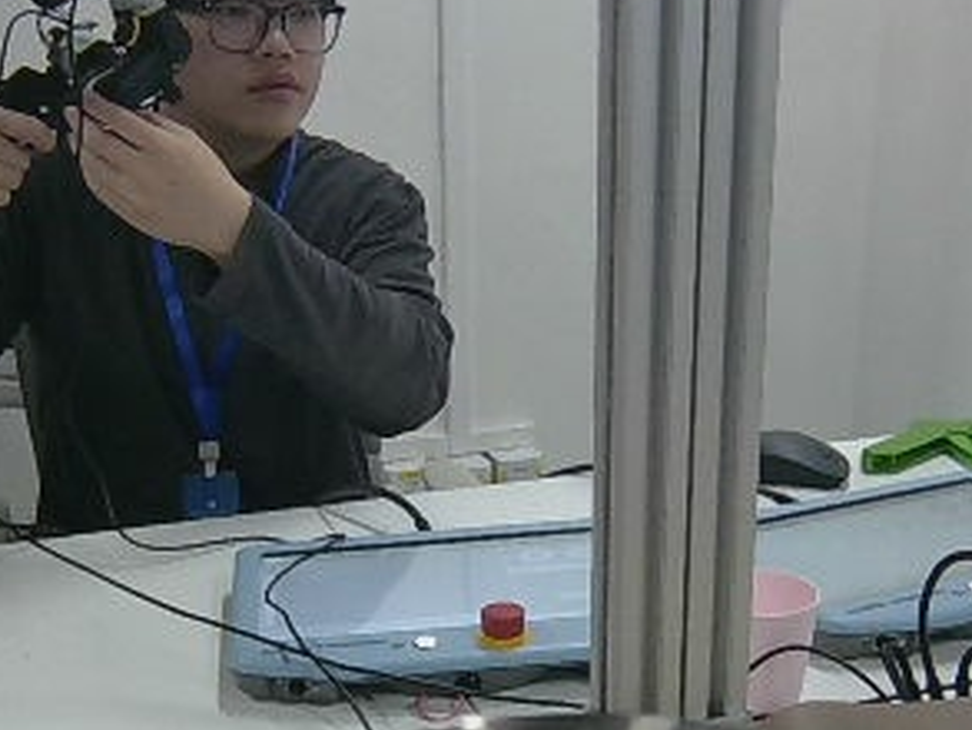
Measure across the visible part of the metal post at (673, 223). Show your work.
True span ≈ 6.5 cm
Endpoints: (603, 222), (769, 226)
Apparent span = √((769 - 603)² + (226 - 222)²) = 166 px
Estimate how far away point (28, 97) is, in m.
1.195
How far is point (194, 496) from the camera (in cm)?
145.7
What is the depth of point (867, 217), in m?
2.806
